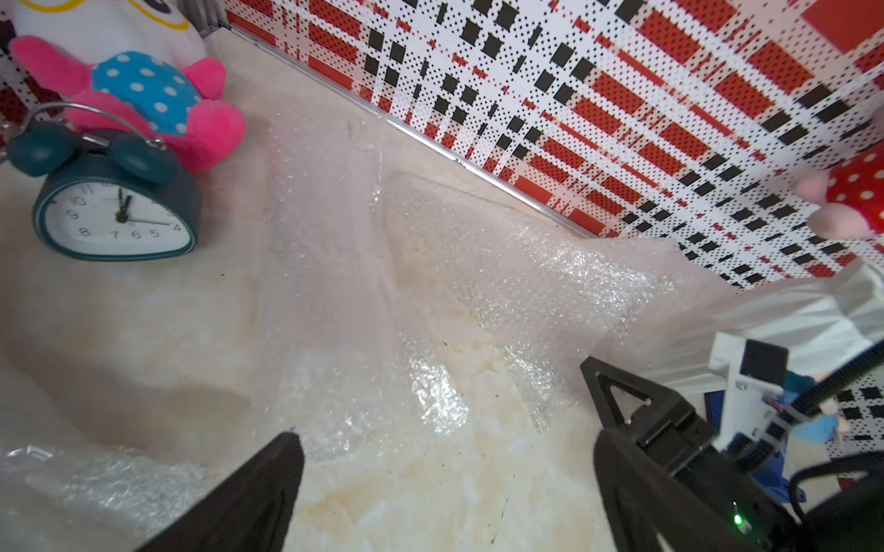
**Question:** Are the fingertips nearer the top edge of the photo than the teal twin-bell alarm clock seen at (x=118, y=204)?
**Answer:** no

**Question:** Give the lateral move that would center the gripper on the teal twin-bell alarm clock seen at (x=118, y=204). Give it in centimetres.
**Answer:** left 23.3 cm

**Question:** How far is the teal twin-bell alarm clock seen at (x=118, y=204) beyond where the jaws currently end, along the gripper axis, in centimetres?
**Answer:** roughly 15.5 cm

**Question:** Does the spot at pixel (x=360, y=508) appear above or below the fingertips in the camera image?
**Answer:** below

